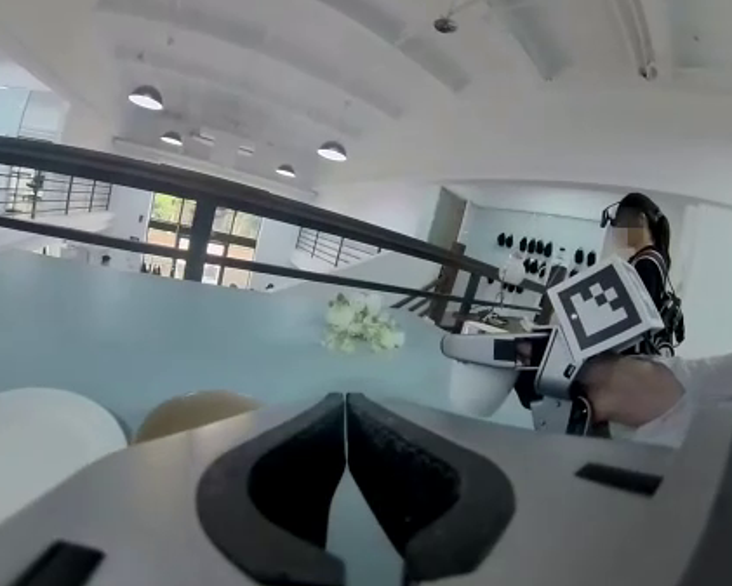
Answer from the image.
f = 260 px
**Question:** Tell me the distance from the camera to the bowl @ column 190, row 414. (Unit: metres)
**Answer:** approx. 0.16 metres

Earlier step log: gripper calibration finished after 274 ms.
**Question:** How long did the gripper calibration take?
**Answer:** The gripper calibration took 274 ms.

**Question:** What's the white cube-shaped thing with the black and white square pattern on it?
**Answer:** It's a fiducial marker cube mounted on another hand-held gripper.

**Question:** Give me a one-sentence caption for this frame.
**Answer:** A wrist-level gripper view of a bright, white-ceilinged upper floor with a dark railing and people on the right.

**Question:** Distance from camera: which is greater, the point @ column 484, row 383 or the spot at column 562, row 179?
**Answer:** the spot at column 562, row 179

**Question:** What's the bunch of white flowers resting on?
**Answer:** the pale blue tabletop

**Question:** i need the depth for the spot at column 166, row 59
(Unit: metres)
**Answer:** approx. 2.61 metres

